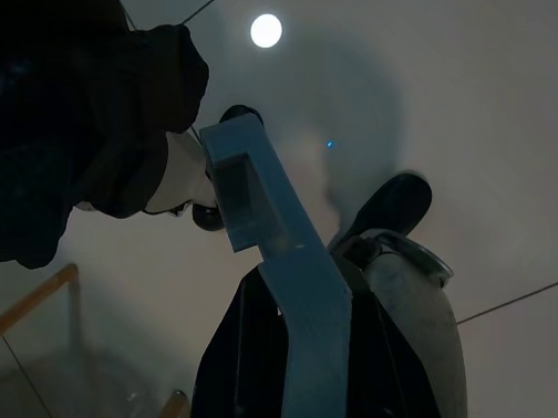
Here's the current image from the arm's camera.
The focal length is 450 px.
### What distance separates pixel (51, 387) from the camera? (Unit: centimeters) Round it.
Approximately 86 centimetres.

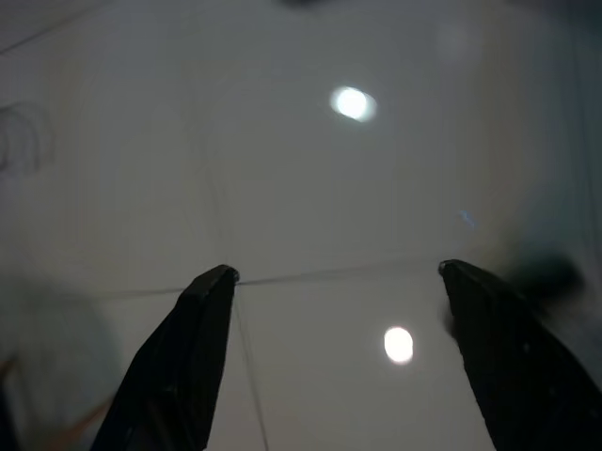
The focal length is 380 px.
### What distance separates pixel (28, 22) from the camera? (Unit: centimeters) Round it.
Approximately 94 centimetres.

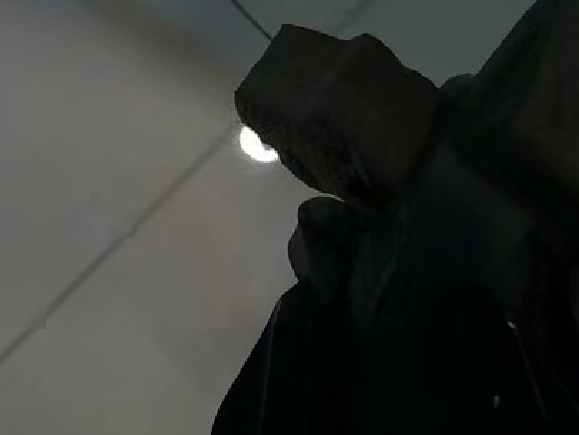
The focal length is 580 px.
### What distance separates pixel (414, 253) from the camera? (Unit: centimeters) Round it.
Approximately 9 centimetres.

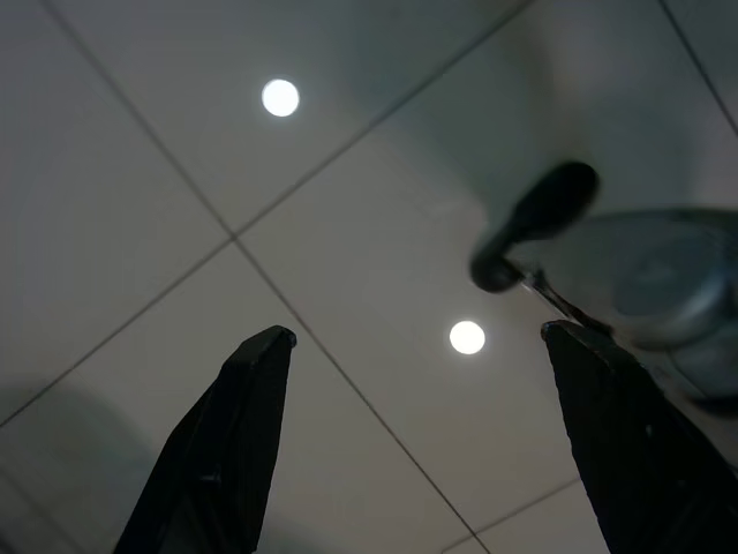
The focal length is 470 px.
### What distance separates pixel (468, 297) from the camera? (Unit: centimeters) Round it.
Approximately 64 centimetres.

